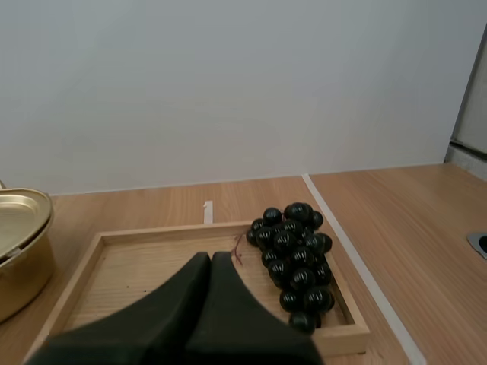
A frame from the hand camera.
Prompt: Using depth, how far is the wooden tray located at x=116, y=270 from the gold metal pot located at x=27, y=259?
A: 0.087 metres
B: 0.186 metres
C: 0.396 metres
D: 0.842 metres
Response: A

